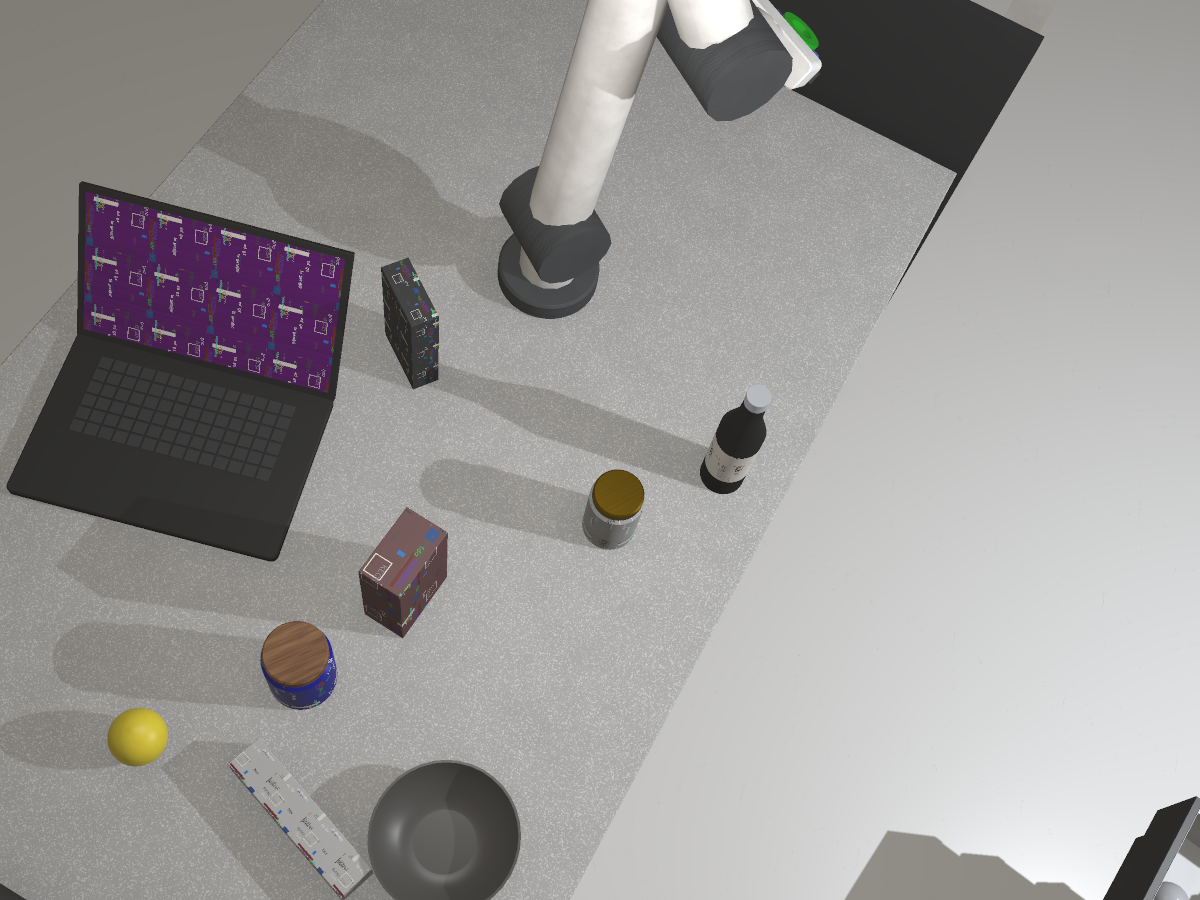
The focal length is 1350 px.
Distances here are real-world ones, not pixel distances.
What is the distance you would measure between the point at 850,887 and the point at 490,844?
38.72 inches

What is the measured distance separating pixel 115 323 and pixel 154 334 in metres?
0.053

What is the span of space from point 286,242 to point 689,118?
0.698 m

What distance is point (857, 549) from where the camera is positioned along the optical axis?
2597 mm

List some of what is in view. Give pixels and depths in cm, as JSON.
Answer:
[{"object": "bottle", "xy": [736, 443], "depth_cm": 167.4}, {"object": "bowl", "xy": [444, 834], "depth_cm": 157.9}]

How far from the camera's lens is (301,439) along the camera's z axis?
1.759m

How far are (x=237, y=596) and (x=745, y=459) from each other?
0.655 metres

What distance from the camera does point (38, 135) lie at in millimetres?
2782

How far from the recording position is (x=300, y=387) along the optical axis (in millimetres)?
1783

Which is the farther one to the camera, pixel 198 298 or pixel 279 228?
pixel 279 228

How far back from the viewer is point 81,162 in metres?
2.766

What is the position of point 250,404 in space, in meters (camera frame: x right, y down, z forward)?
(-0.457, -0.060, 1.770)

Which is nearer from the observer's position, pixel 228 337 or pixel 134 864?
pixel 134 864

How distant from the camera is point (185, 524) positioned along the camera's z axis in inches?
66.66

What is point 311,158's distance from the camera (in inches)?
77.04

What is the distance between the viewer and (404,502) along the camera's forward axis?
1751mm

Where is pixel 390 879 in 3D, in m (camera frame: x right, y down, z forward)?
(-0.237, 0.486, 1.530)
